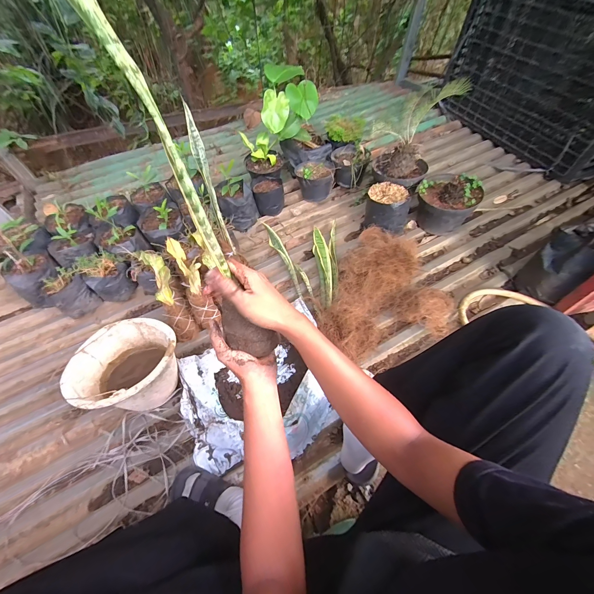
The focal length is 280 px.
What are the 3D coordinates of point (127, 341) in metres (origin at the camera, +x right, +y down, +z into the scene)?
(-0.464, 0.121, 0.753)

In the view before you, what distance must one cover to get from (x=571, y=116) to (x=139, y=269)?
1.711 m

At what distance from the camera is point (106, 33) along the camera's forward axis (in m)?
0.252

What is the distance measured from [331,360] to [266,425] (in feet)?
0.445

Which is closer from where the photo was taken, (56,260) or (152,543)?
(152,543)

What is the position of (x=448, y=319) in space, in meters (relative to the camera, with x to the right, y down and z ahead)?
(0.461, 0.068, 0.840)

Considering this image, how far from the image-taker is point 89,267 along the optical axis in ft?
2.974

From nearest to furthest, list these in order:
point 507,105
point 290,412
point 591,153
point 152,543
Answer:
point 152,543, point 290,412, point 591,153, point 507,105

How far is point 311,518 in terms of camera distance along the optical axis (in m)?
0.633

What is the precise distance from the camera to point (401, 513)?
41.5 centimetres

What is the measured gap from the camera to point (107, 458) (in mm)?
679

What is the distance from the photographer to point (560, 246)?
28.17 inches

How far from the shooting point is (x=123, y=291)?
3.064 ft

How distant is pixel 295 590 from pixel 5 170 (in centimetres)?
194.7

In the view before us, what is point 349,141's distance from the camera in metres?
1.194

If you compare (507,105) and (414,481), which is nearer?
(414,481)

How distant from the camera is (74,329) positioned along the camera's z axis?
0.919 m

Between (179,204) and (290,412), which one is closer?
(290,412)

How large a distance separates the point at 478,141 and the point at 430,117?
285 millimetres

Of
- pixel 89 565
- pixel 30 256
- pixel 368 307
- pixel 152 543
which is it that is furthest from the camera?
pixel 30 256

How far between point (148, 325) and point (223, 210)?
0.545 metres

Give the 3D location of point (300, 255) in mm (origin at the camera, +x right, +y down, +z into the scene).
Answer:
(12, -162, 1068)

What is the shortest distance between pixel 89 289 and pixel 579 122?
6.200ft
